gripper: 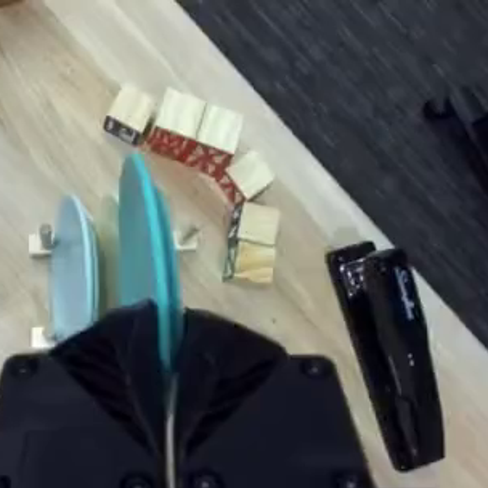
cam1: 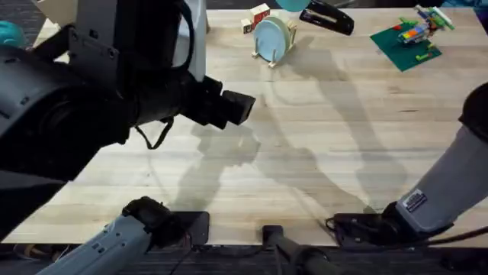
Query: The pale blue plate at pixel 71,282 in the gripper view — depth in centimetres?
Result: 37.5 centimetres
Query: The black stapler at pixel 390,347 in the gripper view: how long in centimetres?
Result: 17.5 centimetres
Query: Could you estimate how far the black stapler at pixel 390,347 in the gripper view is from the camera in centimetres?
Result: 44.3 centimetres
